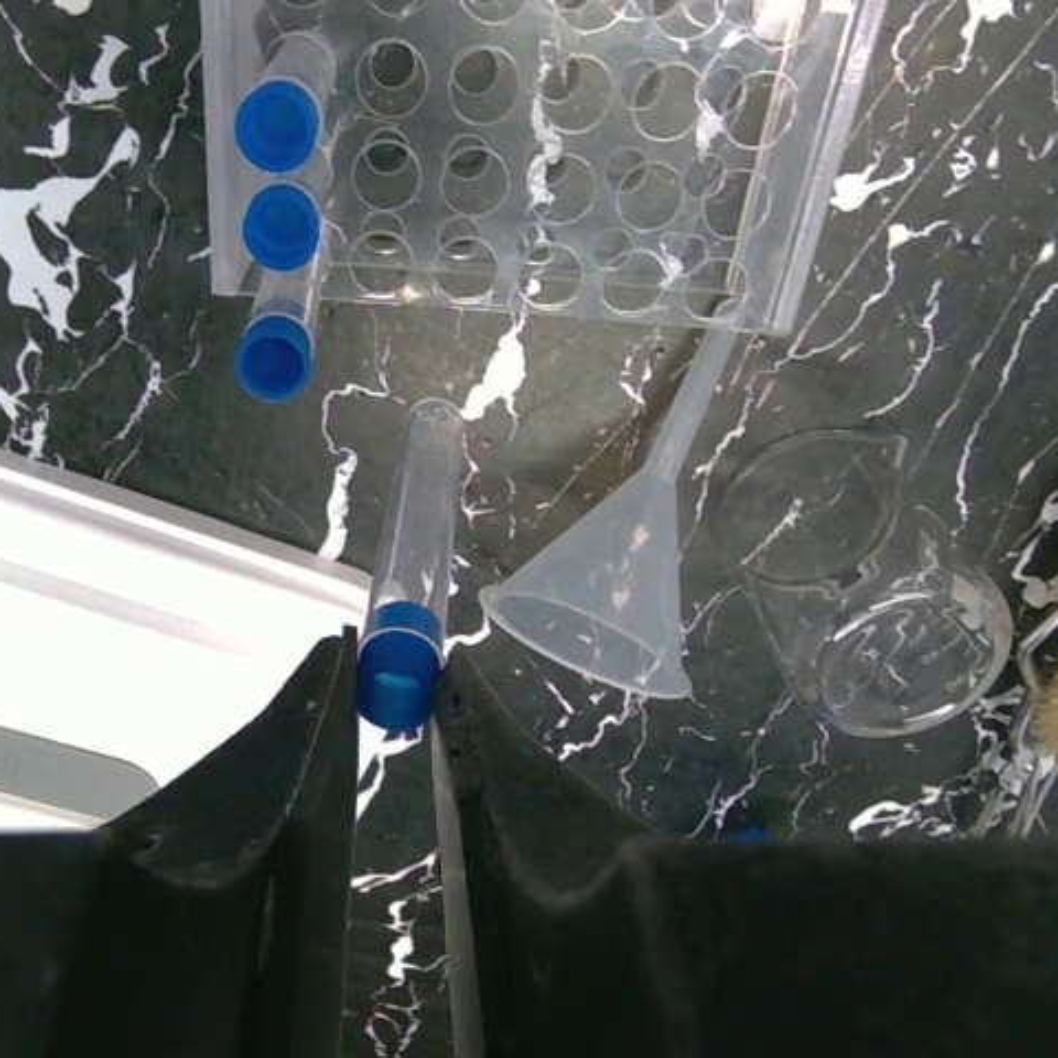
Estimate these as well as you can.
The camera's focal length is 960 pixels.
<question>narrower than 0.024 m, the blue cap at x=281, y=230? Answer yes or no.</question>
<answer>yes</answer>
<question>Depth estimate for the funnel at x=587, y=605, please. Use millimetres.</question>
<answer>about 274 mm</answer>
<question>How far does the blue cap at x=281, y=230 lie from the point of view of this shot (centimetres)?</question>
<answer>about 15.4 cm</answer>
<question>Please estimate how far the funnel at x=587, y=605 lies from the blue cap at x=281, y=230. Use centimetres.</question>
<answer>about 15.6 cm</answer>
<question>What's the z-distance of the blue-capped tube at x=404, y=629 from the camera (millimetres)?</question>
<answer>about 138 mm</answer>
